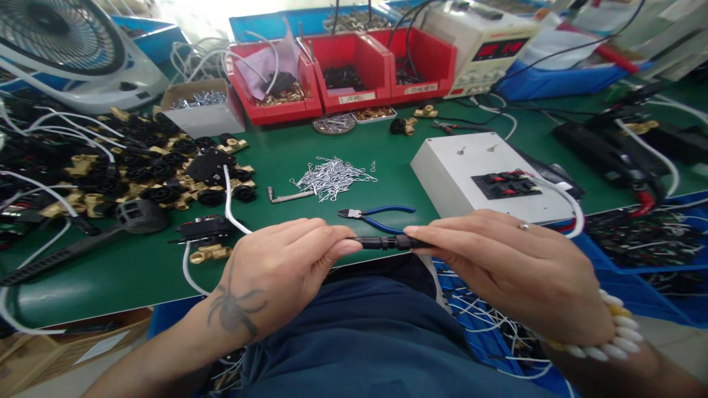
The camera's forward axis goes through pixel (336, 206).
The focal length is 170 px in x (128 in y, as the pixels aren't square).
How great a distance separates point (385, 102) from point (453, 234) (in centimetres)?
46.1

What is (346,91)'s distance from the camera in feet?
1.524

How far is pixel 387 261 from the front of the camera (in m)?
0.349

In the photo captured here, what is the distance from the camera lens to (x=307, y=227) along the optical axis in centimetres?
12.2

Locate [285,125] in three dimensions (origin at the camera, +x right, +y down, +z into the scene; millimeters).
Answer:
(-129, -268, 438)

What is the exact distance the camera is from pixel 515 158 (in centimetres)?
25.3

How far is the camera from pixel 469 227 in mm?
104

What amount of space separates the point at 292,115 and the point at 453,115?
1.318 feet

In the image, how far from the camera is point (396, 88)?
1.282 ft

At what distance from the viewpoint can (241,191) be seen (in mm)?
290

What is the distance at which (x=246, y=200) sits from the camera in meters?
0.302

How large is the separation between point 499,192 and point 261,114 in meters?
0.454

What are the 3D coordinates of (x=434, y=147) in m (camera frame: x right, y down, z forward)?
(0.152, -0.121, 0.271)

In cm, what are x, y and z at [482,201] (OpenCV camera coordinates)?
(18.1, -0.6, 21.9)

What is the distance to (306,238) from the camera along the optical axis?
4.32 inches

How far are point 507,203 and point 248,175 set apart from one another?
39.0 cm
